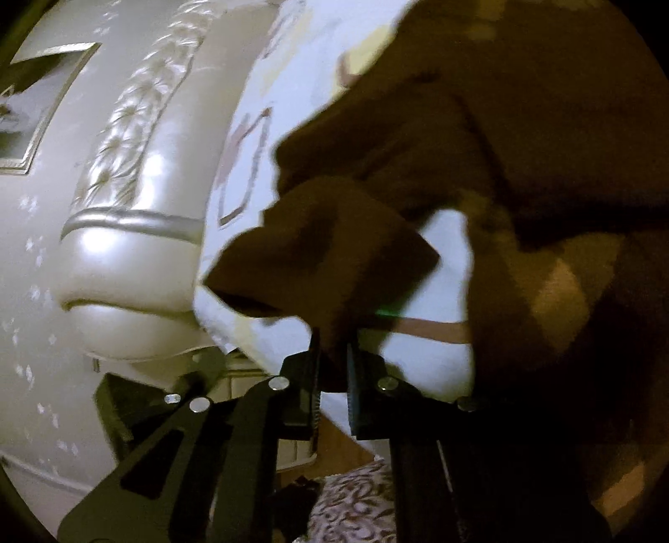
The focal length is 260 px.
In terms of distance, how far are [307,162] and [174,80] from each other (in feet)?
3.124

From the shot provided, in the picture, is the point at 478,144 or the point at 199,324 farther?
the point at 199,324

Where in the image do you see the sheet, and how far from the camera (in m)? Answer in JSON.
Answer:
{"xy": [443, 267], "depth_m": 0.113}

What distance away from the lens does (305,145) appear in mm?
166

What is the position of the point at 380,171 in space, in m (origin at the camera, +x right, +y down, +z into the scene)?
(0.024, -0.055, 0.134)

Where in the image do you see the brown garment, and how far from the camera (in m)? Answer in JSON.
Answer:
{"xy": [335, 251], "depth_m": 0.140}

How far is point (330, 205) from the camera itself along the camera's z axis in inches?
5.79

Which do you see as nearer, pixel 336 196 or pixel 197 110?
pixel 336 196

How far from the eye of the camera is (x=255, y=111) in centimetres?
46.5

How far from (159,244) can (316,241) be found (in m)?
0.672

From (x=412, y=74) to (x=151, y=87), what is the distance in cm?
104.2

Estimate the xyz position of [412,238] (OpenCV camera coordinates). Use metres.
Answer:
(0.035, -0.015, 0.116)

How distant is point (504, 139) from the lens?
78mm

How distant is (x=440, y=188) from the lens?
0.365ft

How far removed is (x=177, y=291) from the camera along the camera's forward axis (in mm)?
639

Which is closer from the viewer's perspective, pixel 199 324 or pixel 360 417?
pixel 360 417

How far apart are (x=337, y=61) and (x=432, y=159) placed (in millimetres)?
225

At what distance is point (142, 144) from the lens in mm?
585

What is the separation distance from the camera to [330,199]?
0.484 feet

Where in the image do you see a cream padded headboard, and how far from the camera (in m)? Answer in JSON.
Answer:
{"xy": [138, 209], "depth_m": 0.576}
